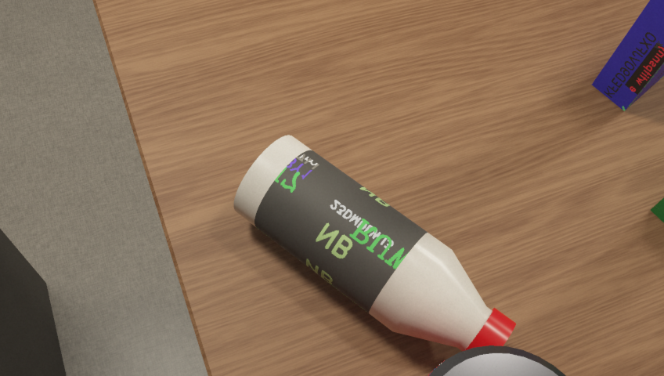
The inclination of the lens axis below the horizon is 62°.
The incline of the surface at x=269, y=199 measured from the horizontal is 43°.
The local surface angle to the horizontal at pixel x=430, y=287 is 27°.
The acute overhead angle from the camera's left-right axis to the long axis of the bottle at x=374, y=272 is 38°.
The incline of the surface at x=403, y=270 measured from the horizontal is 17°.
